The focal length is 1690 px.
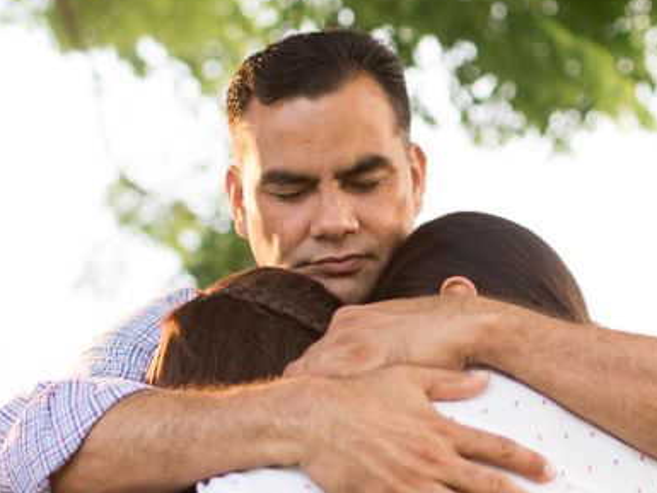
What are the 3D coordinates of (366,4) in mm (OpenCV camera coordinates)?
(226, -1462, 10154)

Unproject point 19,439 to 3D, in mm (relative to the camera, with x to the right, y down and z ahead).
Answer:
(-503, 314, 2784)

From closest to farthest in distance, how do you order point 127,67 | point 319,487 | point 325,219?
point 319,487
point 325,219
point 127,67

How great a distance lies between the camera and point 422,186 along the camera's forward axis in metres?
4.27

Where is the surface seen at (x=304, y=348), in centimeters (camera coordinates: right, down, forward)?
(-4, 17, 287)

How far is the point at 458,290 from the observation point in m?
2.85

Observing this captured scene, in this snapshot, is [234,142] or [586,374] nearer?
[586,374]

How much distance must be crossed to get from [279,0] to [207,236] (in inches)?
59.2

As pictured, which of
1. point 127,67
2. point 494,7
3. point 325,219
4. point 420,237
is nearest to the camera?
point 420,237

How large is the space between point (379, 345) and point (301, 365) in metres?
0.15

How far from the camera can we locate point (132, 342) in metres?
3.16

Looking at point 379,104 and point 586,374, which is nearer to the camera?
point 586,374

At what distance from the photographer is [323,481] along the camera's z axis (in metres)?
2.53

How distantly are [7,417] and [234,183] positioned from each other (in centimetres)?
133

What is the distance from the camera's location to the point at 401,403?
8.49 ft

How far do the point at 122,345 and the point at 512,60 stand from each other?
7604mm

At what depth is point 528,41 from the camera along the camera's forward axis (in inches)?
410

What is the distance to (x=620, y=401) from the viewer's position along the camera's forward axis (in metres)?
2.54

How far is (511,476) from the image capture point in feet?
8.25

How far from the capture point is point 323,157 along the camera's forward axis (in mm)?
3777

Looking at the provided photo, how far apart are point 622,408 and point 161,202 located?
9069 mm

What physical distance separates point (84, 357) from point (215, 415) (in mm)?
641

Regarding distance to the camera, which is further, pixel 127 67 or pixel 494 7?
pixel 127 67
